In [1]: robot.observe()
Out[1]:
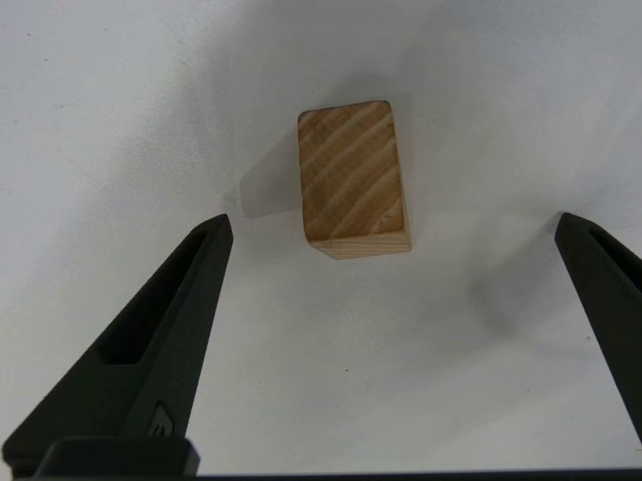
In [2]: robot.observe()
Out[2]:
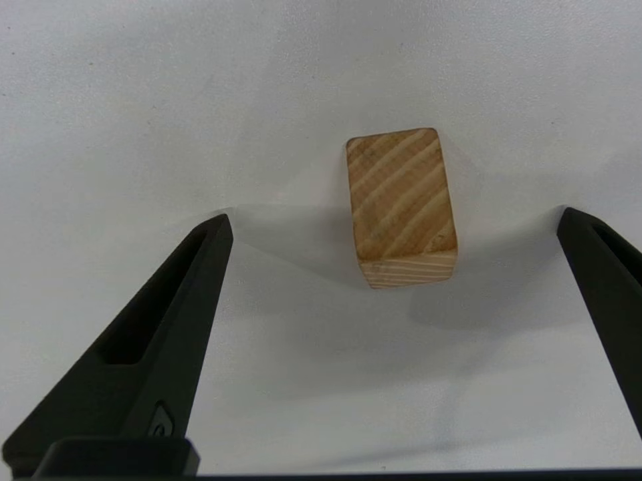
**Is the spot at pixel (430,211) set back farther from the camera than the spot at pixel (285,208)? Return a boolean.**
False

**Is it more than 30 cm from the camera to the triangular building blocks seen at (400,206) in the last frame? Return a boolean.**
False

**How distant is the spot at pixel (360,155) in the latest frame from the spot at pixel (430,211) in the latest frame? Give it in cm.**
2.4 cm.

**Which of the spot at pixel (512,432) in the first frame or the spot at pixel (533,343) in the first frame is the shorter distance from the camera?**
The spot at pixel (533,343) in the first frame.

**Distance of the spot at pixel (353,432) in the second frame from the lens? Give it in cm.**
16.9 cm.

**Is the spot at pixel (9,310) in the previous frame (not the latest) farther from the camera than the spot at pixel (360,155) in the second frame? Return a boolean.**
True

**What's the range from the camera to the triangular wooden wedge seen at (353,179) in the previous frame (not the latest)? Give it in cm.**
10.6 cm.

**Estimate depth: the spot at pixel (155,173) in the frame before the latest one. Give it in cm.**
13.1 cm.

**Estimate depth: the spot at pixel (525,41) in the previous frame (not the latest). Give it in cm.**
9.6 cm.

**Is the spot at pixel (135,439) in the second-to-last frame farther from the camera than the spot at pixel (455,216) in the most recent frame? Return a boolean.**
False

